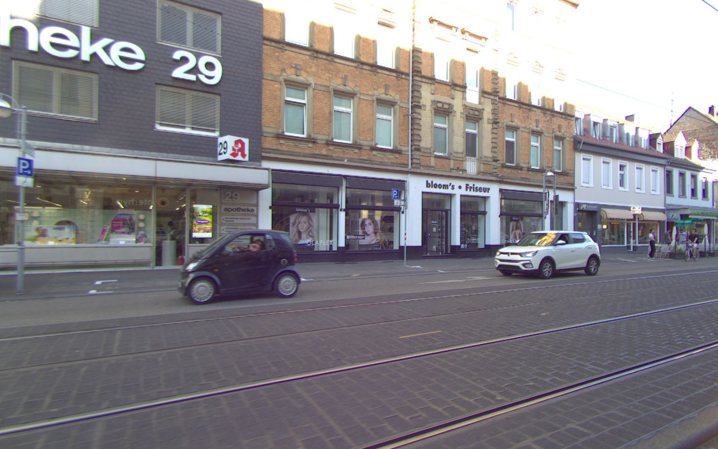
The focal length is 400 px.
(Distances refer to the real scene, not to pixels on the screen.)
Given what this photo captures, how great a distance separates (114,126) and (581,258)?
16.9 m

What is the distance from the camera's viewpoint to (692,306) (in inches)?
282

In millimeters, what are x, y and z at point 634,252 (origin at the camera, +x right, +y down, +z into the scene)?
(18504, 1776, 26182)

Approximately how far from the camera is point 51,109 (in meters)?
12.9

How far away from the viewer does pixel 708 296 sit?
8.26m

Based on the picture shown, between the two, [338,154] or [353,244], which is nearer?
[338,154]

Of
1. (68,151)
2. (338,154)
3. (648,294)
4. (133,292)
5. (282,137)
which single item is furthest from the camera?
(338,154)

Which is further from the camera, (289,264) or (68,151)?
(68,151)

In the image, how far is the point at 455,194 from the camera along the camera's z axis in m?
21.1

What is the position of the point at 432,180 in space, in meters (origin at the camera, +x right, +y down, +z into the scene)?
(3.81, -2.21, 20.44)

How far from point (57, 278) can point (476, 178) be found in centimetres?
1888

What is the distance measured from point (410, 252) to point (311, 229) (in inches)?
202

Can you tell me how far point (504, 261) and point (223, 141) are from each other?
1084 cm

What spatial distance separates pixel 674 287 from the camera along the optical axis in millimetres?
9213

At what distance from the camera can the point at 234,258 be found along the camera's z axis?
28.1ft

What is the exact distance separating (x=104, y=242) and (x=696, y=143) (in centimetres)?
5747

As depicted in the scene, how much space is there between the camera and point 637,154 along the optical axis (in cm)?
3013

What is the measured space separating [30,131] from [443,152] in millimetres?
17105

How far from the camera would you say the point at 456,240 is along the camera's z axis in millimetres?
21124

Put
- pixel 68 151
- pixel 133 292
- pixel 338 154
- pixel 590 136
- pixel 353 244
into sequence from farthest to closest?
pixel 590 136
pixel 353 244
pixel 338 154
pixel 68 151
pixel 133 292

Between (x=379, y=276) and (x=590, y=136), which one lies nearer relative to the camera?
(x=379, y=276)

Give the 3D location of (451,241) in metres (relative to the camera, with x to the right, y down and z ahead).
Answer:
(4.98, 0.89, 21.18)

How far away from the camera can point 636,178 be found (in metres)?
30.8
